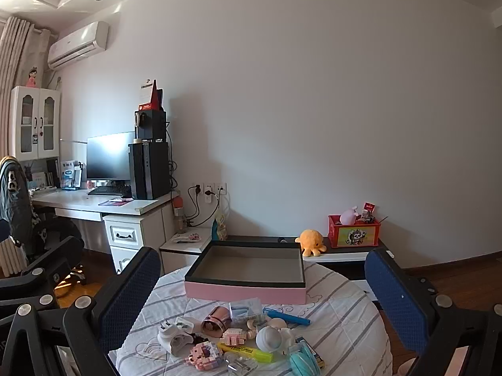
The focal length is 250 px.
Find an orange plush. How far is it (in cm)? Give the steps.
Position in the image: (310, 241)
Edges: (304, 230), (318, 255)
Apparent size = √((318 - 304)² + (255 - 230)²) = 29 px
Real size ≈ 17.6 cm
Distance = focal length × real size / apparent size = 250 × 17.6 / 29 = 151.7 cm
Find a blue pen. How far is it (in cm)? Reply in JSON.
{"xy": [270, 312], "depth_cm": 45.1}
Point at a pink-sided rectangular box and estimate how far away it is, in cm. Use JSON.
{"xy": [231, 271], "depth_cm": 65.3}
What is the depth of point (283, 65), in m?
1.614
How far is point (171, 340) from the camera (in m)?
0.338
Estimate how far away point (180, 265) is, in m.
1.442
